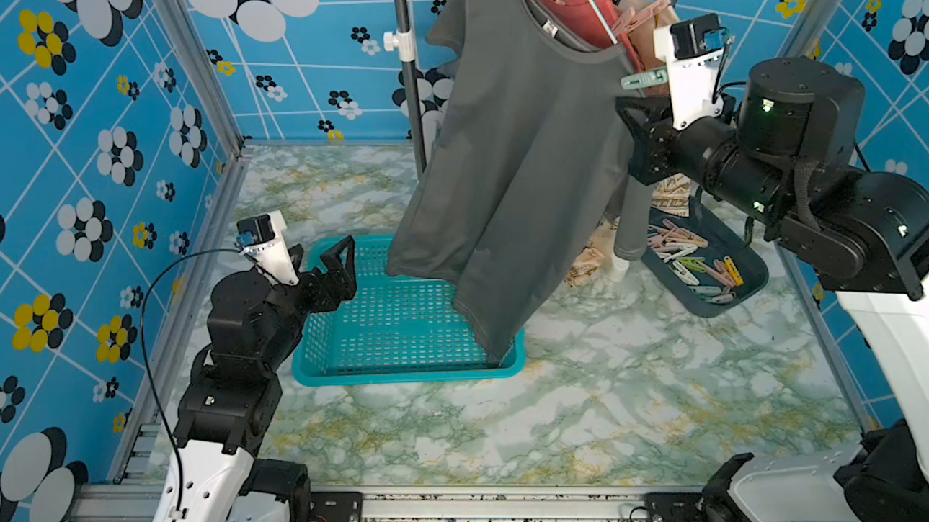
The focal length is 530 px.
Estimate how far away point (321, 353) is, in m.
0.88
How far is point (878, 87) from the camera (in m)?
0.88
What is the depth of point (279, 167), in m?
1.19
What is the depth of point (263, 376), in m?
0.55
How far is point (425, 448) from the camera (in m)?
0.82
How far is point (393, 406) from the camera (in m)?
0.86
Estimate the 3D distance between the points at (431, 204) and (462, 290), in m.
0.16
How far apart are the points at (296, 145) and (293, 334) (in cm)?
70.7
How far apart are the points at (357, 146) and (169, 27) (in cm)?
43.9
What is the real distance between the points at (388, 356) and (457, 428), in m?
0.17
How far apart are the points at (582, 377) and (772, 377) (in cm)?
31.7
